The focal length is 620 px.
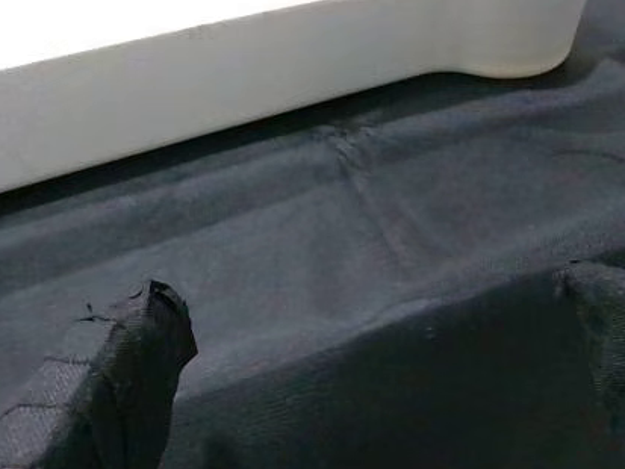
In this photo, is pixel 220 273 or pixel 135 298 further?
pixel 220 273

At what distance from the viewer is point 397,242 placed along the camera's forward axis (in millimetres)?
194

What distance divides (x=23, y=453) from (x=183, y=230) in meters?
0.140

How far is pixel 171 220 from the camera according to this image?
204mm

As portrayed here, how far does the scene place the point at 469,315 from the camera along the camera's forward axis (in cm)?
17.5

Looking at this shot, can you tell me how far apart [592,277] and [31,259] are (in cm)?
16.4

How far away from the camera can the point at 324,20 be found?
0.218 metres

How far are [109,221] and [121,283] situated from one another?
0.029m

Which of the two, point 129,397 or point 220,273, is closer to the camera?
point 129,397

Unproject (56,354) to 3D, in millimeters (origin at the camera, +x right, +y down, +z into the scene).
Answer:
(-32, 15, 79)

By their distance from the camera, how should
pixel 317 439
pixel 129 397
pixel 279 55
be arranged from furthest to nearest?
pixel 279 55
pixel 317 439
pixel 129 397

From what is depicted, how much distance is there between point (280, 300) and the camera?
17.8cm

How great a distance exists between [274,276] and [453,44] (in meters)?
0.130

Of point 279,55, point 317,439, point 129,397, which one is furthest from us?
point 279,55

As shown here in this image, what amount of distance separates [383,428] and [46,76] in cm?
14.9

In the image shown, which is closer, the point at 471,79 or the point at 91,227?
the point at 91,227

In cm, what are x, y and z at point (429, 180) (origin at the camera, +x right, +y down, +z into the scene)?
(4.1, -1.9, 21.4)

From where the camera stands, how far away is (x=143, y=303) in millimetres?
94

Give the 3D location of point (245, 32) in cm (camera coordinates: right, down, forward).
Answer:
(-2.3, -6.9, 20.9)

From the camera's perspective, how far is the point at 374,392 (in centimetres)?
17.2

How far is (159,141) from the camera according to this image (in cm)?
22.5

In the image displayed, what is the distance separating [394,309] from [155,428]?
95 mm

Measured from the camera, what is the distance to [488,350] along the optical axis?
0.595 feet
